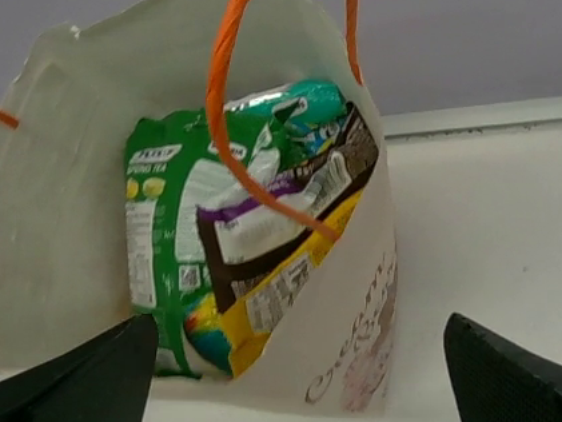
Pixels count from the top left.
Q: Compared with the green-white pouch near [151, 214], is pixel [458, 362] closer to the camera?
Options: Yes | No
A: Yes
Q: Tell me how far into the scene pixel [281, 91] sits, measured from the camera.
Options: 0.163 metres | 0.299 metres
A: 0.299 metres
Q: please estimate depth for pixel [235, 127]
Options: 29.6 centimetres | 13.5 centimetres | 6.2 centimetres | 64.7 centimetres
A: 29.6 centimetres
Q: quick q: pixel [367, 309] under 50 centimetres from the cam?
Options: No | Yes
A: Yes
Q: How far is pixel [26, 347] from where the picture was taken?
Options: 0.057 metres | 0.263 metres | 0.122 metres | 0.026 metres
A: 0.263 metres
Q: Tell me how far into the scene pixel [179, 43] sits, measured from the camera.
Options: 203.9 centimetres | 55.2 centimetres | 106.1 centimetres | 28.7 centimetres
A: 28.7 centimetres
